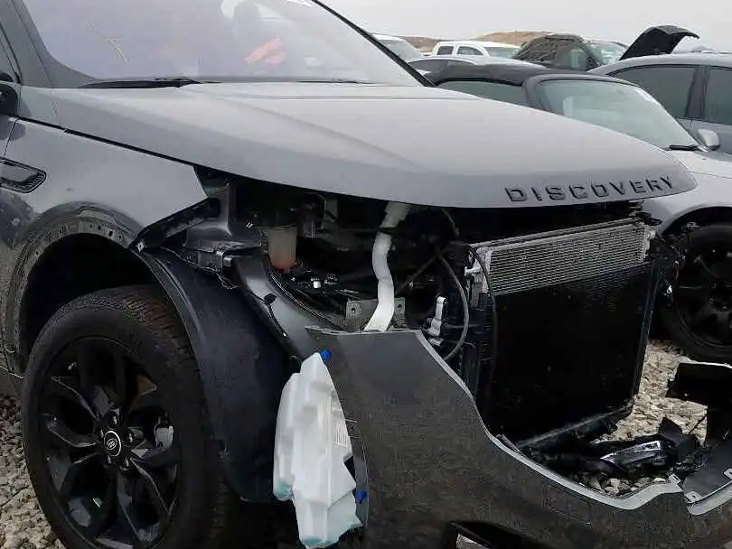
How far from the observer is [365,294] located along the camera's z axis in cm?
246

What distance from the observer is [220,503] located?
2.42 metres

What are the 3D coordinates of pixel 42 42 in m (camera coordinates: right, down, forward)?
(-0.95, -0.68, 2.92)

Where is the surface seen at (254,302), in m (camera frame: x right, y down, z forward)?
(-0.26, 0.06, 2.39)

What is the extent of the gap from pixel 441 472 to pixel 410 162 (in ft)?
2.22

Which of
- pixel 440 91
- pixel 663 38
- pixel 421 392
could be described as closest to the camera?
pixel 421 392

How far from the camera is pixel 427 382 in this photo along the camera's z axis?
7.09 ft

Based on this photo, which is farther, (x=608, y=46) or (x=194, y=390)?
(x=608, y=46)

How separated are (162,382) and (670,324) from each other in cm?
331

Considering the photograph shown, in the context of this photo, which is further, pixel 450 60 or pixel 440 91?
pixel 450 60

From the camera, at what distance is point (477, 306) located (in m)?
2.35

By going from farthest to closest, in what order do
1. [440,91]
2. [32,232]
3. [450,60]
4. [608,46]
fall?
1. [608,46]
2. [450,60]
3. [440,91]
4. [32,232]

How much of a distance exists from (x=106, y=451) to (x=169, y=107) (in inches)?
36.1

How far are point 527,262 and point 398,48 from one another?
4986 millimetres

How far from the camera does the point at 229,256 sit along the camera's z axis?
7.80ft

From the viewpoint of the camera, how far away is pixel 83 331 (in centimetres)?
259

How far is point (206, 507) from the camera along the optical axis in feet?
7.94

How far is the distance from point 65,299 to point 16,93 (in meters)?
0.61

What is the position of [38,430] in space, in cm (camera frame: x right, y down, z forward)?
(-91, 43, 276)

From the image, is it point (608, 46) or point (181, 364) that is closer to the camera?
point (181, 364)

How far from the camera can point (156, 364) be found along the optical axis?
7.97 feet

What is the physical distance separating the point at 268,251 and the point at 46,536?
1.23 meters

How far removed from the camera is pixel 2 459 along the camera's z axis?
3459 millimetres
